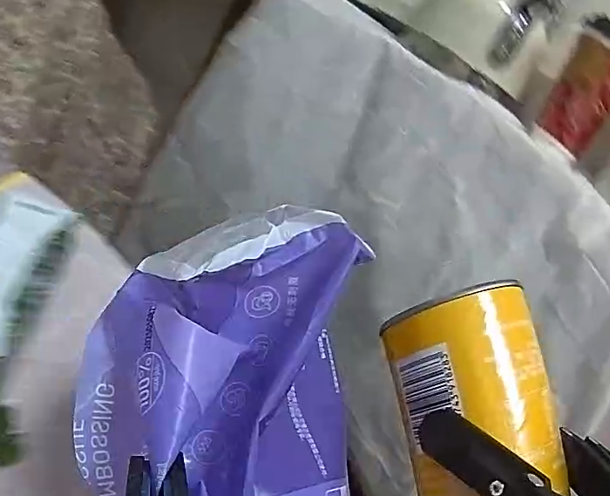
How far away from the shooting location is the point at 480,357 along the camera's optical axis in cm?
18.8

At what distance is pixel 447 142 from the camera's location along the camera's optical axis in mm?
590

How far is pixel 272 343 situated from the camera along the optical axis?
0.14 meters

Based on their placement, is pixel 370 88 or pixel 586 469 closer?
pixel 586 469

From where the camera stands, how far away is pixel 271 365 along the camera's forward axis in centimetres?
13.2

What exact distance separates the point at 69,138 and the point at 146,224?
0.683 feet

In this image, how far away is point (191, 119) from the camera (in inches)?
30.88

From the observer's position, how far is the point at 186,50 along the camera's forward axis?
109.8 centimetres

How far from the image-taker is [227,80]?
2.457ft

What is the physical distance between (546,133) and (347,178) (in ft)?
0.83

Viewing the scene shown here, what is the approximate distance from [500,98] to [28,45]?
65.1 cm

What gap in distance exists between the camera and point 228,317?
136 mm

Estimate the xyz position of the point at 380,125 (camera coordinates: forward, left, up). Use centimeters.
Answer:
(63.6, -9.6, 14.7)

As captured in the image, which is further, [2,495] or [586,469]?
[586,469]

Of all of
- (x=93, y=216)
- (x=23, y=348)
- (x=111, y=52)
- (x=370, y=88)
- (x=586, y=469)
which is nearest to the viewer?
(x=586, y=469)

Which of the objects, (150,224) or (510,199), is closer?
(510,199)

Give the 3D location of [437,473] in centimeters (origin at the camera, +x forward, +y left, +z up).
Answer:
(18.9, -5.5, -8.2)

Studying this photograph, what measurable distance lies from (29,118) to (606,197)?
0.80m

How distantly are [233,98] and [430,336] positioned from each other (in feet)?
2.00

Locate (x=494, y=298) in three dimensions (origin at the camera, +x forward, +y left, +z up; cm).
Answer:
(19.4, -7.3, -1.6)

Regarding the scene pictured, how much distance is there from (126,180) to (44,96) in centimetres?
26.9

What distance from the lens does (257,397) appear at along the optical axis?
0.420 feet

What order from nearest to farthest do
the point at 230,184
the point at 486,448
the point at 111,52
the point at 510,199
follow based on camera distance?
the point at 486,448
the point at 510,199
the point at 230,184
the point at 111,52
